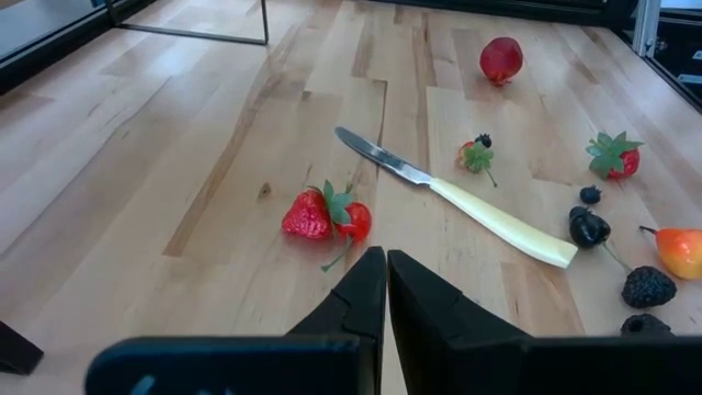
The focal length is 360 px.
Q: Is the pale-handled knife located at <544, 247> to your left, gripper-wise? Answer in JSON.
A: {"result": false}
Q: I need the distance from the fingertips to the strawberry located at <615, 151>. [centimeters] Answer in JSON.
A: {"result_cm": 29.0}
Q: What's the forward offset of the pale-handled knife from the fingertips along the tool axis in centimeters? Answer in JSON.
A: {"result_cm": 11.4}
